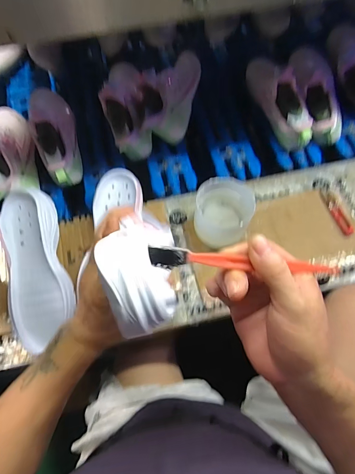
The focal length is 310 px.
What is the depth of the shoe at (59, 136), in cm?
63.3
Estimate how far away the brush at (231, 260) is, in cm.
25.0
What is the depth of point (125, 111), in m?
0.619
